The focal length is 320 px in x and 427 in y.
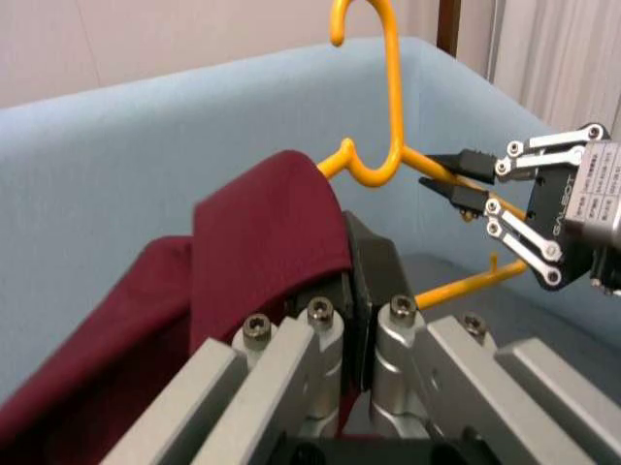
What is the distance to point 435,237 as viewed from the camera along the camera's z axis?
0.731 meters

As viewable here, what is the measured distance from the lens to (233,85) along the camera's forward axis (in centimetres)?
52.8

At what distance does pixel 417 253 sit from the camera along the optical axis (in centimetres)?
75.7

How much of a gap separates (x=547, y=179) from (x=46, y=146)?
1.865 ft

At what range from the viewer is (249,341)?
0.086m

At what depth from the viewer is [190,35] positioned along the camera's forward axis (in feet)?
1.923

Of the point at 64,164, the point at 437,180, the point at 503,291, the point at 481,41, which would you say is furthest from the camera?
the point at 481,41

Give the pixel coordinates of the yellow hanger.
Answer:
(395, 116)

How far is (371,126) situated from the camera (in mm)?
667

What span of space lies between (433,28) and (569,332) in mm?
692

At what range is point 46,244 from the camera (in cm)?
43.9

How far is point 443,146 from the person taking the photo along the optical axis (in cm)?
66.6

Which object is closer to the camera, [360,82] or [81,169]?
[81,169]

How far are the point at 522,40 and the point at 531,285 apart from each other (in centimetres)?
71.2

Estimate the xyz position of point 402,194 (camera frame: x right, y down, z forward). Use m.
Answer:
(0.221, -0.067, 0.737)

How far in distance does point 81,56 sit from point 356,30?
579mm

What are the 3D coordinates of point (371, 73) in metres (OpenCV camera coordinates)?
(0.130, -0.245, 0.646)

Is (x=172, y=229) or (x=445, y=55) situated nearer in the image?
(x=172, y=229)
